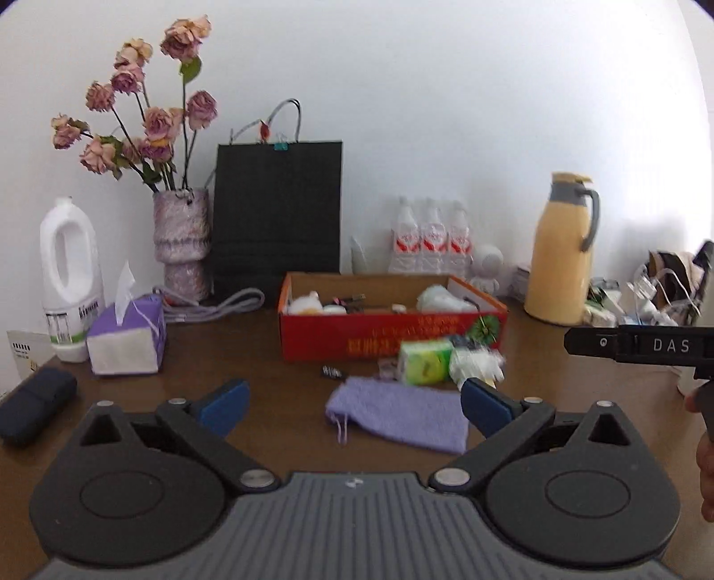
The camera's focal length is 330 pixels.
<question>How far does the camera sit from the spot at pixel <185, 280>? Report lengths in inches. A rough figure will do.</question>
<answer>Looks like 25 in.</answer>
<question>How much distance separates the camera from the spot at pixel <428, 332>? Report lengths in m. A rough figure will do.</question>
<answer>0.44 m from the camera.</answer>
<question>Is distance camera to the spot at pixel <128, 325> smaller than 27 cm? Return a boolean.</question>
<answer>false</answer>
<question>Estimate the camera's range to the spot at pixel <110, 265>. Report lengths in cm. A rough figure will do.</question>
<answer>69 cm, roughly.</answer>
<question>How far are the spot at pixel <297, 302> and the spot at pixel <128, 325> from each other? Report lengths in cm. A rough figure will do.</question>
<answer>Around 25 cm, point to point.</answer>
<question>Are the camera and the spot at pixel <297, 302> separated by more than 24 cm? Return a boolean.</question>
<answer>true</answer>
